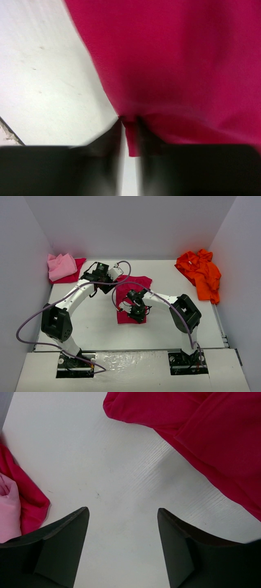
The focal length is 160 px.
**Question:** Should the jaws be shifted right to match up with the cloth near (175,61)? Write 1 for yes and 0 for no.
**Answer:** 1

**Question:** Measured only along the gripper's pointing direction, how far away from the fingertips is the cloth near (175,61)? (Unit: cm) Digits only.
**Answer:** 0.9

